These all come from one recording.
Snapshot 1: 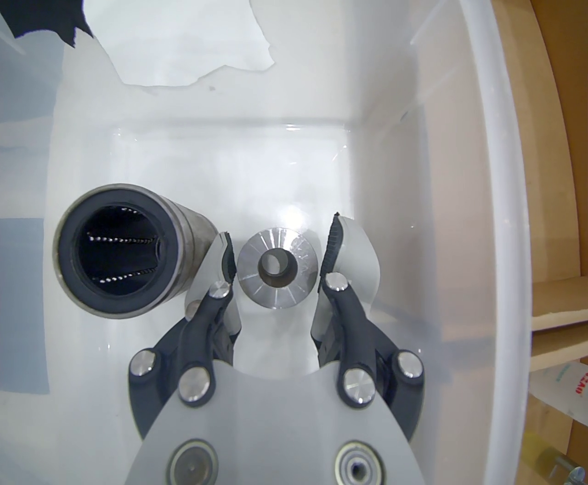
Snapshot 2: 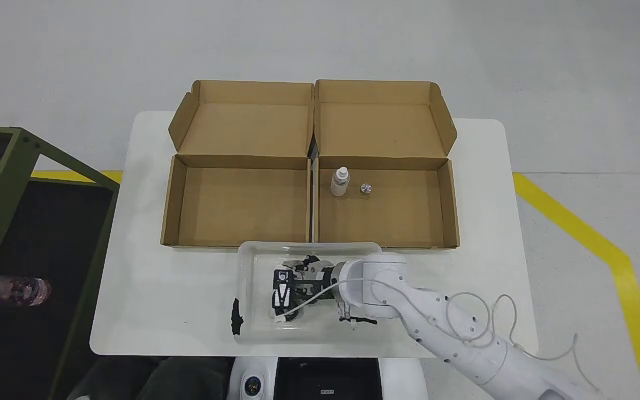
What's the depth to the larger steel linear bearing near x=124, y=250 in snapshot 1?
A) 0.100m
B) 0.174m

A) 0.100m

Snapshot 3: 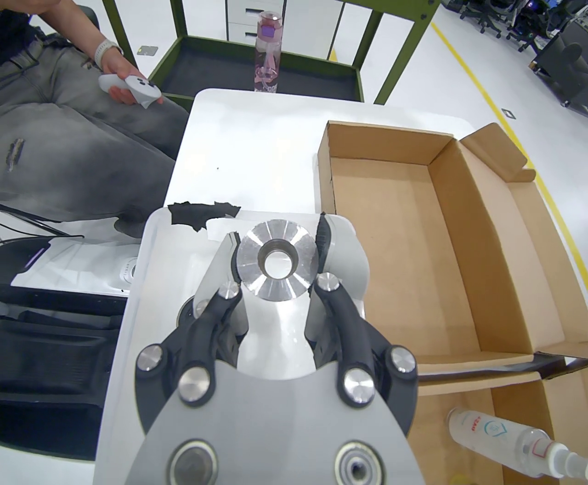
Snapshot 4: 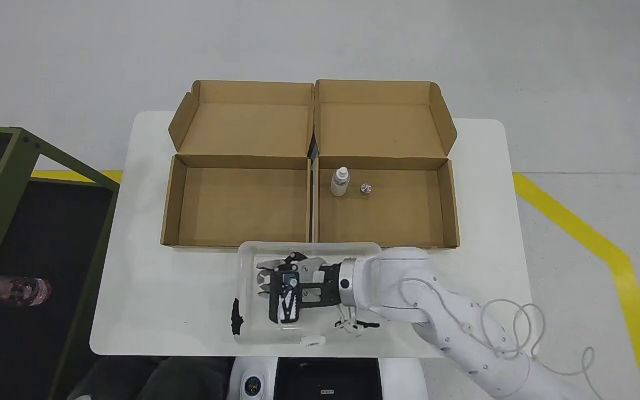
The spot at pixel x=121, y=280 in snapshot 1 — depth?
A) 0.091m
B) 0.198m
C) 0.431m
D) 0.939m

A) 0.091m

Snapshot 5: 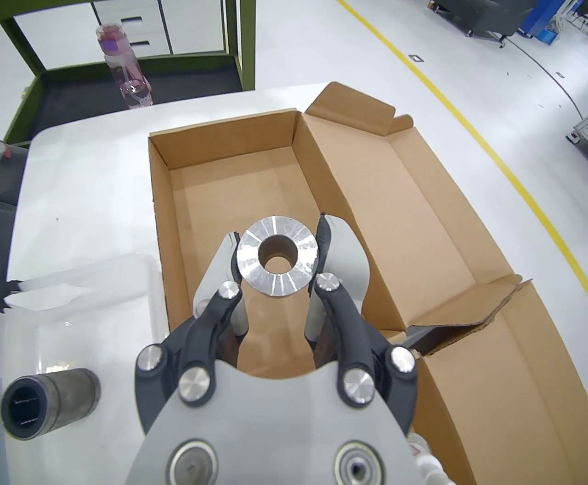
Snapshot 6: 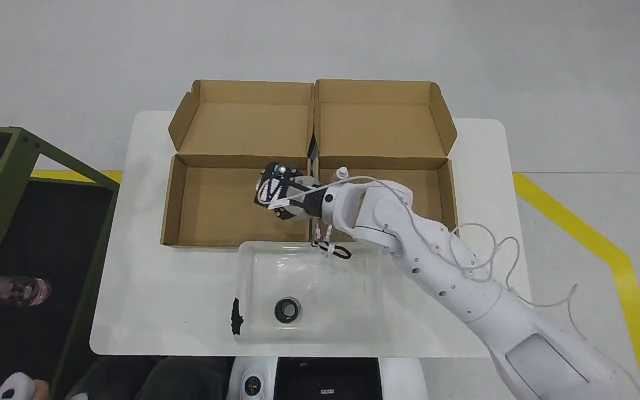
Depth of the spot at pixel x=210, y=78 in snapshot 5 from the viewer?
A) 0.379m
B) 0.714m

B) 0.714m

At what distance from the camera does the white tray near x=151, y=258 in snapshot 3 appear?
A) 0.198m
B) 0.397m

A) 0.198m

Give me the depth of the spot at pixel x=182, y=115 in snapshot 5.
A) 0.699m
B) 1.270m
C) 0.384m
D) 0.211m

C) 0.384m

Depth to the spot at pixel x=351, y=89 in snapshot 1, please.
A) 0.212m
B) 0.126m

B) 0.126m

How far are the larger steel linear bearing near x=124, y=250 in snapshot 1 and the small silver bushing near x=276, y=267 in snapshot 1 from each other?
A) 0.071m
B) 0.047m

A) 0.071m

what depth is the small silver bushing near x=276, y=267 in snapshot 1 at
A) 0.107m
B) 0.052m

A) 0.107m

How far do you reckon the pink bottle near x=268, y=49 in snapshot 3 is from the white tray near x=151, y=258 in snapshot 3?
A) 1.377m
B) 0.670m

B) 0.670m

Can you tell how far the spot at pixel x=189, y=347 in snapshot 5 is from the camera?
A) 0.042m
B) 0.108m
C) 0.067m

C) 0.067m

